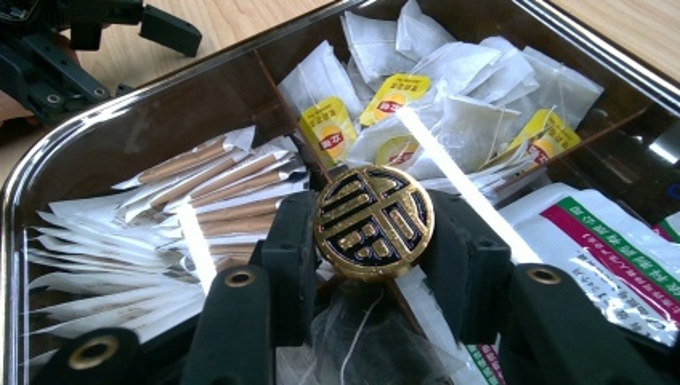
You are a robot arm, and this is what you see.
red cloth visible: no
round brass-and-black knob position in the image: (372, 222)
